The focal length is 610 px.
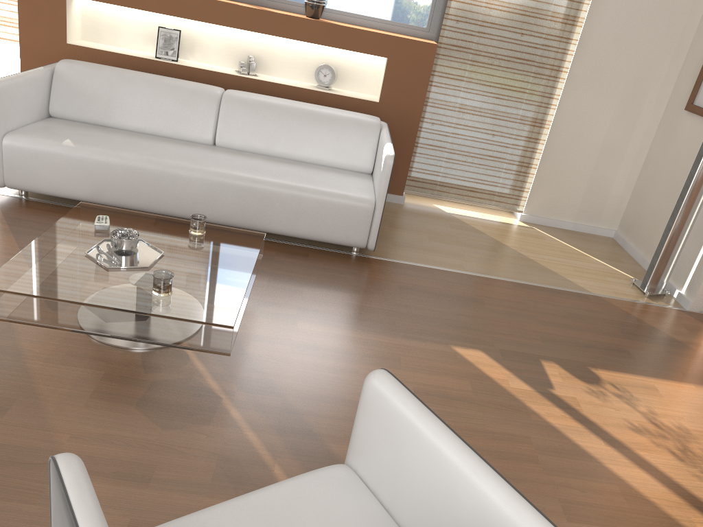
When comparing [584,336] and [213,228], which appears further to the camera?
[584,336]

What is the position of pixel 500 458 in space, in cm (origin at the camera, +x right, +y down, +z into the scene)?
(55, 73, 227)

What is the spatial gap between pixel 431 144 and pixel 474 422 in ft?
8.92

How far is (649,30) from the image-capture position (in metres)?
4.34

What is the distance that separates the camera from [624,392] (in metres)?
2.85

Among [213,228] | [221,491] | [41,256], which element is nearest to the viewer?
[221,491]

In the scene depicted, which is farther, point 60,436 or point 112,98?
point 112,98

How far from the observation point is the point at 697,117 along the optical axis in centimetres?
415

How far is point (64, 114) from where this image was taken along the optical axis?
386cm

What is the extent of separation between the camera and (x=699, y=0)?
168 inches

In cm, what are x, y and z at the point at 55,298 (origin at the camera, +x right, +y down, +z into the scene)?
(-104, 12, 215)

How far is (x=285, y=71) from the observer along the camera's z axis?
4606 millimetres

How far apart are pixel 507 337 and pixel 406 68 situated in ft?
7.22

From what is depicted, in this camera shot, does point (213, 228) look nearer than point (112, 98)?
Yes

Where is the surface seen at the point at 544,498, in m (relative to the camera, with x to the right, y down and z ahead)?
(0.67, 0.82, 2.12)

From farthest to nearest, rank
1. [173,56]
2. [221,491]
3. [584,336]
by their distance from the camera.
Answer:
[173,56] → [584,336] → [221,491]

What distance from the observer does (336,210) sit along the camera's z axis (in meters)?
3.54

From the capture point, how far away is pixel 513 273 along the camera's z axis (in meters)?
3.91

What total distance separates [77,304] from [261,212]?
5.00 ft

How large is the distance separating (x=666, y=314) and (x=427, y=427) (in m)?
3.02

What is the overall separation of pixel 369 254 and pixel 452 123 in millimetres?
1467

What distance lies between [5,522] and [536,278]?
3.15 meters

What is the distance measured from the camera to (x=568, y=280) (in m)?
3.97
